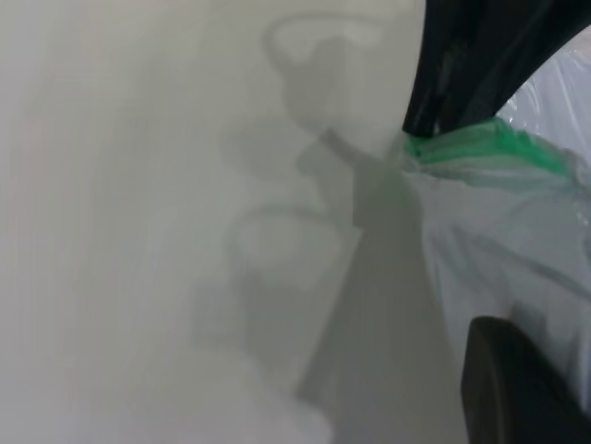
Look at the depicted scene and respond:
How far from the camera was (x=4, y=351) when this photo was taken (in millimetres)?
244

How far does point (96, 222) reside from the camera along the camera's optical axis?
27.3 centimetres

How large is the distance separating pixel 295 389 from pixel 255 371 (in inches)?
0.76

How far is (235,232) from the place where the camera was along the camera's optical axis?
0.275 metres

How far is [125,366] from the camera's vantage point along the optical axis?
24.5 cm

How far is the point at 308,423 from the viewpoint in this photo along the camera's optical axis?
23.8cm

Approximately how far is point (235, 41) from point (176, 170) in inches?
3.51

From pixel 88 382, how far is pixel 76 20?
205 millimetres

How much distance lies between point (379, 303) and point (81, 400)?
5.30 inches

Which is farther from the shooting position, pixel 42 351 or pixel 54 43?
pixel 54 43

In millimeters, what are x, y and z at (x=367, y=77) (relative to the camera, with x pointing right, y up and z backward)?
(37, 85, -317)

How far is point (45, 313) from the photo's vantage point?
9.94 inches

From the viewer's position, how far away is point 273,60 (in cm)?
31.9

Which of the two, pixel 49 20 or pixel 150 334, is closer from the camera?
pixel 150 334

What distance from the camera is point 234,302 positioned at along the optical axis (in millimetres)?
260

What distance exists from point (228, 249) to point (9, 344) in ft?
0.334

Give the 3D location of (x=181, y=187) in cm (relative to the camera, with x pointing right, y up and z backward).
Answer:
(-6.0, 2.1, -28.4)

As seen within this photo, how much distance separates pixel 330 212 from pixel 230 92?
8.9 centimetres

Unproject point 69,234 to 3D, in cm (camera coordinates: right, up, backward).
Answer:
(-11.0, -0.3, -26.9)

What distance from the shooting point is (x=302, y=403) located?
241mm
